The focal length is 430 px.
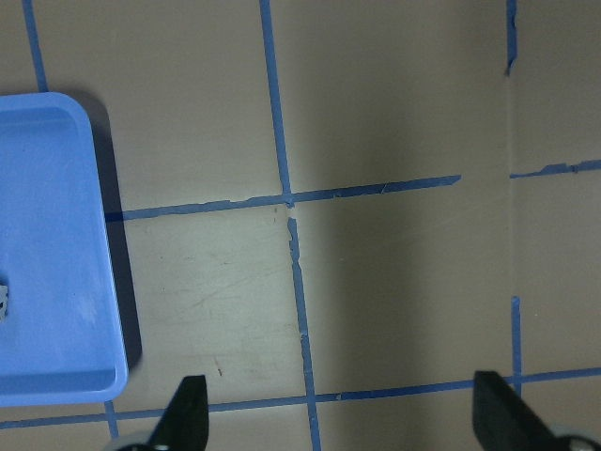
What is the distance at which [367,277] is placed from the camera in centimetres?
48.4

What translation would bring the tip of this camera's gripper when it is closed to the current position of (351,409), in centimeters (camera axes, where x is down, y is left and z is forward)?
(16.0, -4.4, 35.4)

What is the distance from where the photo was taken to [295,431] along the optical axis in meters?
0.521

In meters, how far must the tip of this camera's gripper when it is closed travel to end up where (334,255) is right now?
0.321

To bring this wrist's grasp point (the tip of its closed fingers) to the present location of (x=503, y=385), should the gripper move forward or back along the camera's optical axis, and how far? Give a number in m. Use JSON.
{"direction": "back", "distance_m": 0.028}

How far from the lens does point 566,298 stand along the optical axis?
48.7 cm

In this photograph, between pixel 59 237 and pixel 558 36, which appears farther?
pixel 59 237

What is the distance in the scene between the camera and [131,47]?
44.3 centimetres

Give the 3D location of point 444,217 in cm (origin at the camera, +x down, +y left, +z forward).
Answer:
(-0.8, -15.2, 47.1)

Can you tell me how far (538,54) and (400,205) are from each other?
204 millimetres

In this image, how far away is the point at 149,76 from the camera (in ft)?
1.469

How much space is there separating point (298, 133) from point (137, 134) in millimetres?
170

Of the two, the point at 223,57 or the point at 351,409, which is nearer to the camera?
the point at 223,57

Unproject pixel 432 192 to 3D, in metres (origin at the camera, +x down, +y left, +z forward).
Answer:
(-0.035, -0.137, 0.466)

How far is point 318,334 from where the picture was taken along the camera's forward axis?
498 millimetres

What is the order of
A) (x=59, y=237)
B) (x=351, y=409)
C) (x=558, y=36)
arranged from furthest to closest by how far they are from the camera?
(x=351, y=409) → (x=59, y=237) → (x=558, y=36)

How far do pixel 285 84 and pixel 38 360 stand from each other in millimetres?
422

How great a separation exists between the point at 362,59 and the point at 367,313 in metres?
0.273

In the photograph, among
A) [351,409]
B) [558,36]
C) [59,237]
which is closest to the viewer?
[558,36]

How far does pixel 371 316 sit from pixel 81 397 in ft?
1.104

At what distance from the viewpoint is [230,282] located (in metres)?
0.487

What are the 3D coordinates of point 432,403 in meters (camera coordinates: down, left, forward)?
(0.211, -0.151, 0.512)

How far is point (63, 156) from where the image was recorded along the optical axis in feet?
1.511

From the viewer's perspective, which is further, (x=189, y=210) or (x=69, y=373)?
(x=69, y=373)

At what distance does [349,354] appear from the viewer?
1.647 ft

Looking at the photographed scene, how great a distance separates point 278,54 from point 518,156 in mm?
273

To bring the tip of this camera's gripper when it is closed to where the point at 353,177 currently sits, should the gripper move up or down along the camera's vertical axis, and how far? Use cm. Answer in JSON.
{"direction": "up", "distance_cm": 10.9}
